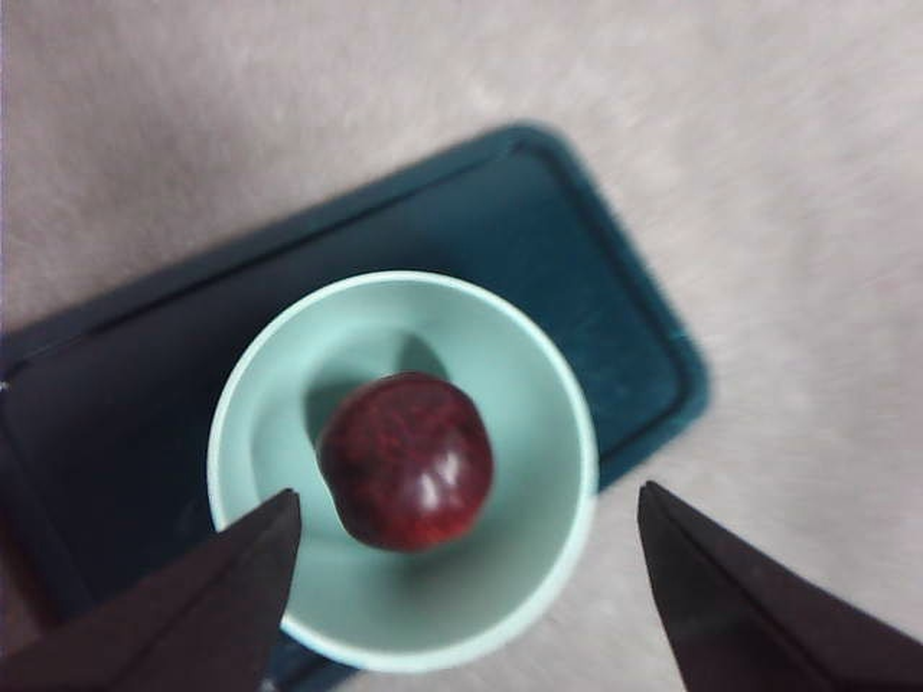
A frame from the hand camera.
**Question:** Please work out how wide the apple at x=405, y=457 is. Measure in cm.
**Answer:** 5.4 centimeters

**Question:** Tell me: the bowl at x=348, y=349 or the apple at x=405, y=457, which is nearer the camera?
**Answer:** the apple

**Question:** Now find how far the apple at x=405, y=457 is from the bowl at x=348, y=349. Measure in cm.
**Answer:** 6.3 centimeters

